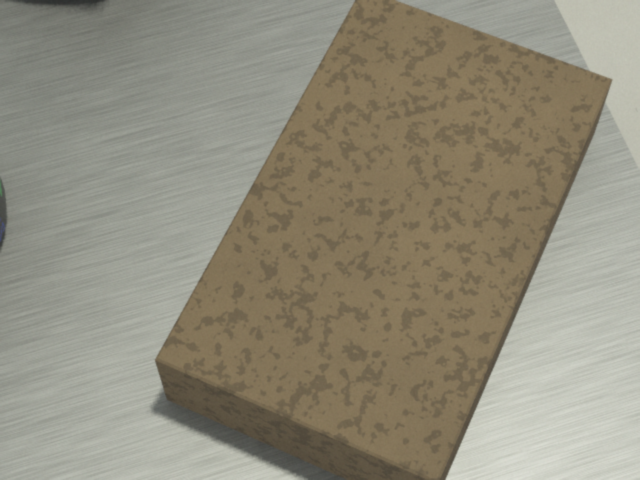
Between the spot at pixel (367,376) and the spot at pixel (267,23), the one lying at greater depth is the spot at pixel (267,23).
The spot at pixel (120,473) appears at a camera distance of 43.5 centimeters.
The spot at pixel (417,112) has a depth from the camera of 45.5 centimeters.
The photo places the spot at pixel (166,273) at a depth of 46.8 centimeters.
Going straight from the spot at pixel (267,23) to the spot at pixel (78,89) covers 7.8 centimeters.
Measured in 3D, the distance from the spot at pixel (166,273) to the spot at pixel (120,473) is 7.4 centimeters.
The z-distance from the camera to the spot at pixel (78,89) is 50.4 centimeters.
